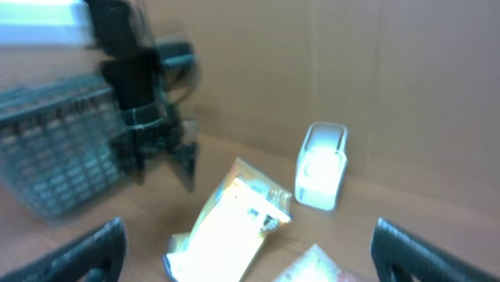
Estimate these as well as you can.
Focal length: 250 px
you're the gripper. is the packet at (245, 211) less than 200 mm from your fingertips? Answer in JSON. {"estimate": false}
